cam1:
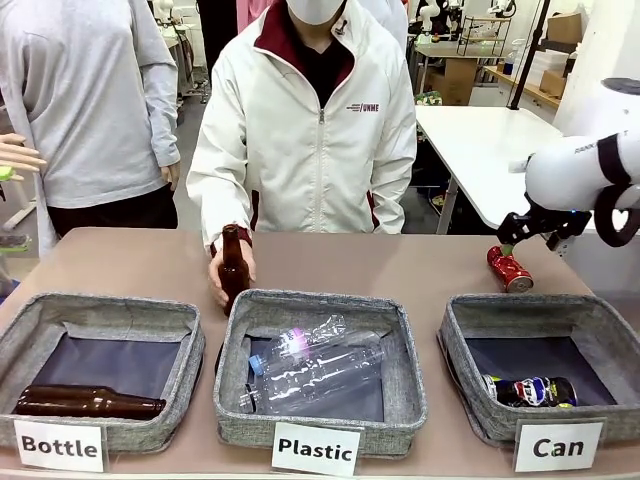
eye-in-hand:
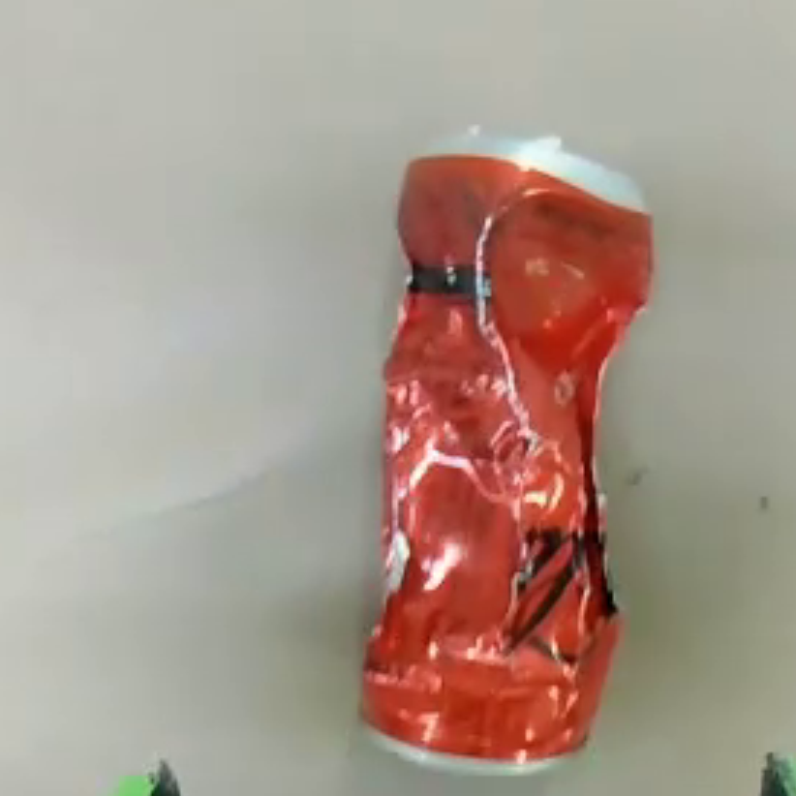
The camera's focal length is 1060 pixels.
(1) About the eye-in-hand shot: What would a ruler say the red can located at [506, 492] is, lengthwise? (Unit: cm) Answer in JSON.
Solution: {"result_cm": 12.3}
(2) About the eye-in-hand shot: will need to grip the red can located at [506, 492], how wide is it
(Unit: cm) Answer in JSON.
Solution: {"result_cm": 4.4}
